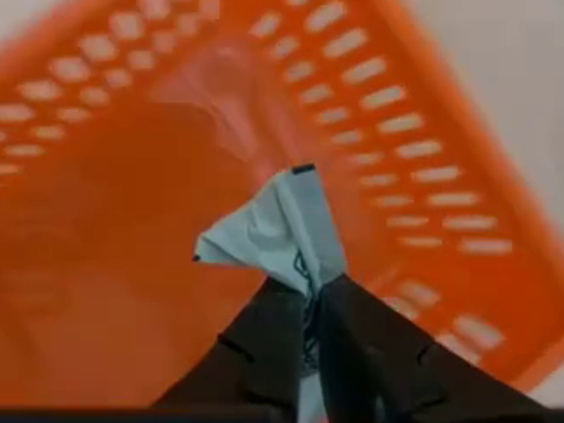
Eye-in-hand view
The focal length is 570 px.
(1) how much farther is the spot at (213, 214) compared to the spot at (378, 364)
Solution: 3.3 inches
(2) The spot at (519, 112) is how far from the camera?
Solution: 6.8 inches
(3) Which sits closer to the camera, the spot at (166, 100) or the spot at (298, 248), in this frame?
Solution: the spot at (298, 248)
(4) How far into the scene is the spot at (108, 275), counting from the camera?
Solution: 5.9 inches
